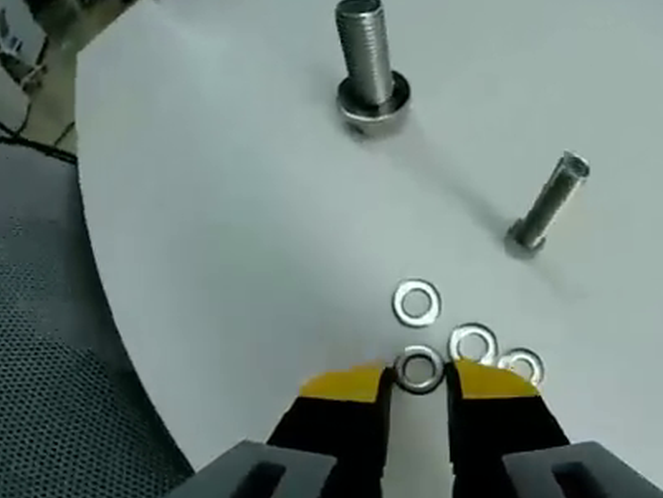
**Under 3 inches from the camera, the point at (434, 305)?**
no

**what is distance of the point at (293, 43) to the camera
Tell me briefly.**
I'd estimate 8.2 inches.

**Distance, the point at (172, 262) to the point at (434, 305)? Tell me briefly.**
approx 5.1 inches

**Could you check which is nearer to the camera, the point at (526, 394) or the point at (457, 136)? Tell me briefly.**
The point at (526, 394), I think.

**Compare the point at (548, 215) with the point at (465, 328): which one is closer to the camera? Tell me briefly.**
It's the point at (548, 215).

